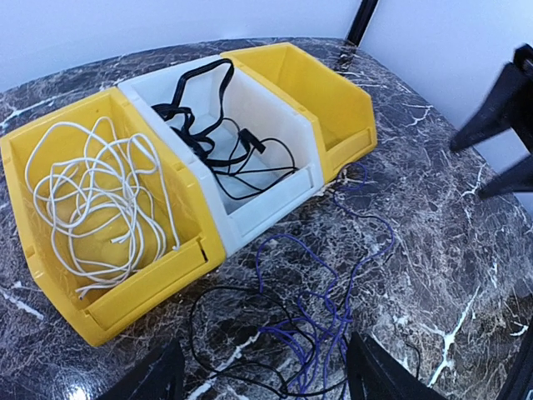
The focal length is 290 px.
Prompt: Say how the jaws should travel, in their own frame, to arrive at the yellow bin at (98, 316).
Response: 105 mm to the left, 42 mm down, 47 mm forward

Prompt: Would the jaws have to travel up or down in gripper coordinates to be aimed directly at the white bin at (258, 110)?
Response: Up

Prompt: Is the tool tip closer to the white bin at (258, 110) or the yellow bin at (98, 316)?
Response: The yellow bin

